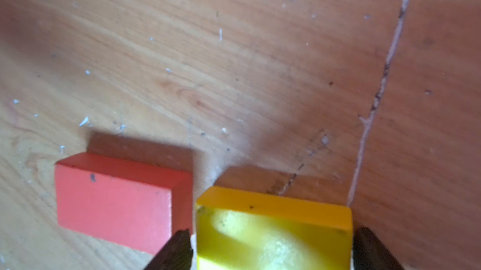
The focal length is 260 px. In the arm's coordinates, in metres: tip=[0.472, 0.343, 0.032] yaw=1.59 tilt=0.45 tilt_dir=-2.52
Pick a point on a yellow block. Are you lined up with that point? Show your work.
Yellow block: pixel (271, 247)
Spot straight below the gripper: (275, 245)
Error right in the picture ~ 0.000 m
Error up in the picture ~ 0.003 m
Picture right, in the arm's axes = (cos(yaw), sin(yaw)) = (cos(1.59), sin(1.59)) = (-0.019, 1.000)
Picture up, in the arm's axes = (-sin(yaw), cos(yaw)) = (-1.000, -0.019)
Move = error right * picture right + error up * picture up = 0.000 * (-0.019, 1.000) + 0.003 * (-1.000, -0.019) = (-0.003, 0.000) m
Goal = tip + move = (0.472, 0.343) + (-0.003, 0.000) = (0.469, 0.343) m
Length of the move = sqrt((-0.003)**2 + 0.000**2) = 0.003 m
Lined up (within 0.02 m)? 0.003 < 0.02, so yes
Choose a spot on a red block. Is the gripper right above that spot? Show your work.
Red block: pixel (113, 195)
Spot straight below the gripper: (275, 245)
Error right in the picture ~ -0.070 m
Error up in the picture ~ 0.010 m
Picture right, in the arm's axes = (cos(yaw), sin(yaw)) = (cos(1.59), sin(1.59)) = (-0.019, 1.000)
Picture up, in the arm's axes = (-sin(yaw), cos(yaw)) = (-1.000, -0.019)
Move = error right * picture right + error up * picture up = -0.070 * (-0.019, 1.000) + 0.010 * (-1.000, -0.019) = (-0.009, -0.070) m
Goal = tip + move = (0.472, 0.343) + (-0.009, -0.070) = (0.463, 0.273) m
Length of the move = sqrt((-0.009)**2 + (-0.070)**2) = 0.071 m
Lined up (within 0.02 m)? 0.071 >= 0.02, so no
